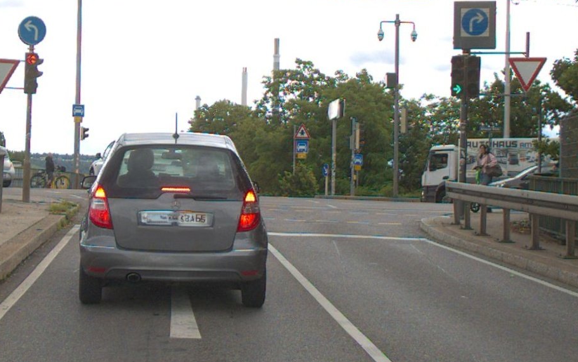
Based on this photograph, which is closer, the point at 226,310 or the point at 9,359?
the point at 9,359

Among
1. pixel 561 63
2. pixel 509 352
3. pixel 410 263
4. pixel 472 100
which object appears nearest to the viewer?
pixel 509 352

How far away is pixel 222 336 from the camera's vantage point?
26.5ft

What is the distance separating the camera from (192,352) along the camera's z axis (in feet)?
24.1

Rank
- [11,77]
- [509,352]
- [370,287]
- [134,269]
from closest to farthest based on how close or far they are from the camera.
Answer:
[509,352] → [134,269] → [370,287] → [11,77]

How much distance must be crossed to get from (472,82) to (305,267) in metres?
47.6

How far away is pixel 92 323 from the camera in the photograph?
8.45 metres

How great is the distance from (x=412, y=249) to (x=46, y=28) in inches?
400

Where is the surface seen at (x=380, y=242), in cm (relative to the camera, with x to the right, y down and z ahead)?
(151, 96, 1730)

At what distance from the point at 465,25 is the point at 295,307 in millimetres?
14380

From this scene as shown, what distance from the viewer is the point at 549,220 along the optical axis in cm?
1798

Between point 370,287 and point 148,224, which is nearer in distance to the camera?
point 148,224

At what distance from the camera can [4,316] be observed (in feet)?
28.4

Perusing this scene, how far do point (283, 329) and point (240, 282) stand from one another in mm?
719

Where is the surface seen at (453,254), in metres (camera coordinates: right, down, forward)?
(2.42, 1.04, 15.56)

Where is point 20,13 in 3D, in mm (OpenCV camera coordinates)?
(-5792, -3452, 21643)

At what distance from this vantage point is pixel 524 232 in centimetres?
1868

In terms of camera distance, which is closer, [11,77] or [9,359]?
[9,359]

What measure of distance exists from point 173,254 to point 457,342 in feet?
8.18

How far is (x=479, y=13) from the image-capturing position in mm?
22847

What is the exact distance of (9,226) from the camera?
1509 cm

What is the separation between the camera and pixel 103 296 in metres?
9.17

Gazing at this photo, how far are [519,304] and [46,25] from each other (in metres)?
14.4
